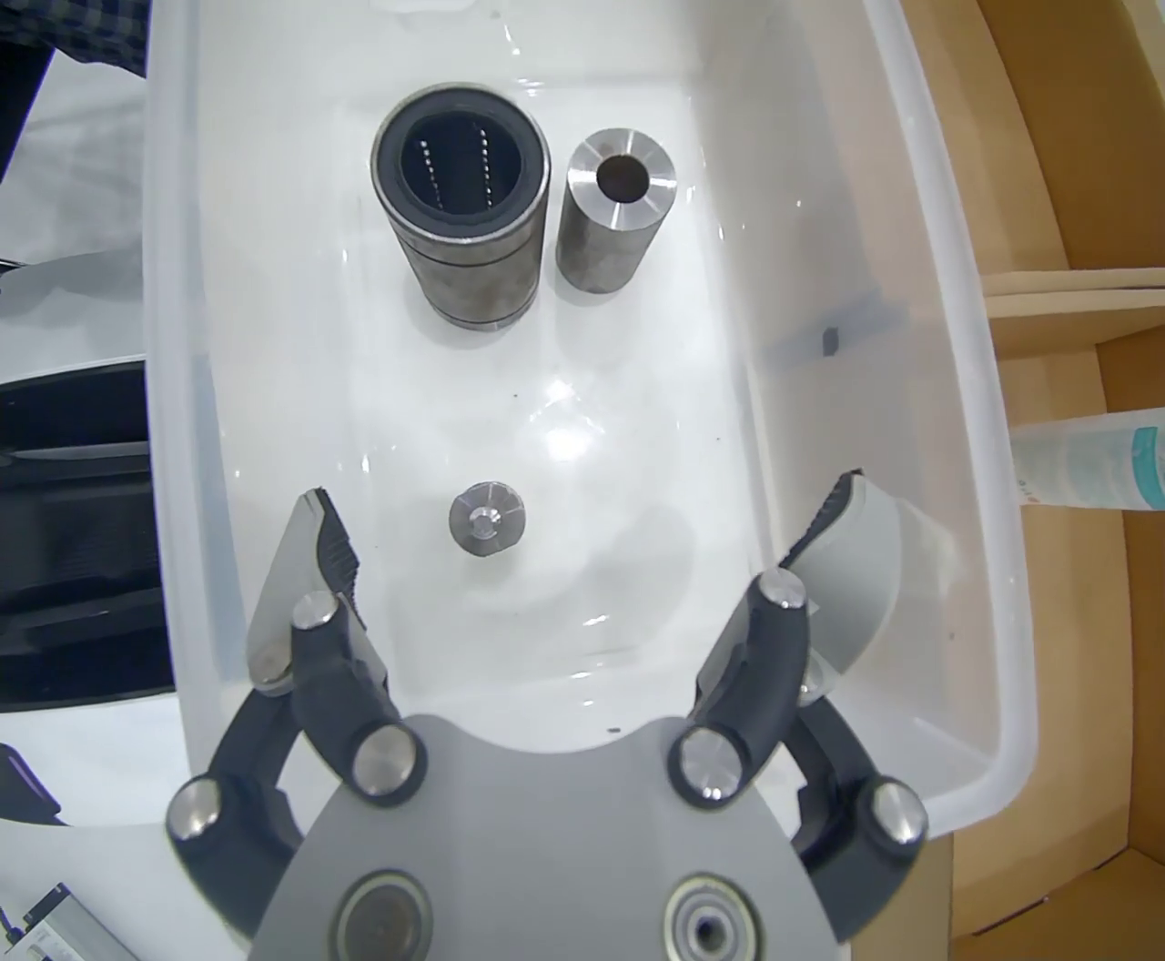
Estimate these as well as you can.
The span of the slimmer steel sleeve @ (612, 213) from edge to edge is 3.6 centimetres.
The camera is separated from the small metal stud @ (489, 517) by 14.1 centimetres.
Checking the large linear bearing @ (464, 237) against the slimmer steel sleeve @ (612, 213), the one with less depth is the large linear bearing.
